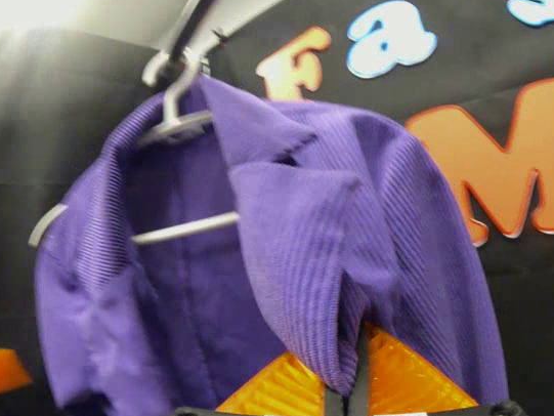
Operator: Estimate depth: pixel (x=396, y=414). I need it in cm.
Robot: 7.4 centimeters, roughly.
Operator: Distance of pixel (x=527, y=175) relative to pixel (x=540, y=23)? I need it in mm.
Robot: I get 390 millimeters.
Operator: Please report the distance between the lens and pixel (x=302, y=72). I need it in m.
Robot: About 0.875 meters from the camera.
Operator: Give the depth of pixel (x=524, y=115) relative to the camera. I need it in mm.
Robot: It's 468 millimeters away.
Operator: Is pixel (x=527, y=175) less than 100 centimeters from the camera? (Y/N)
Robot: Y
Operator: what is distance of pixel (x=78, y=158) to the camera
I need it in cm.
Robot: The depth is 96.4 centimeters.
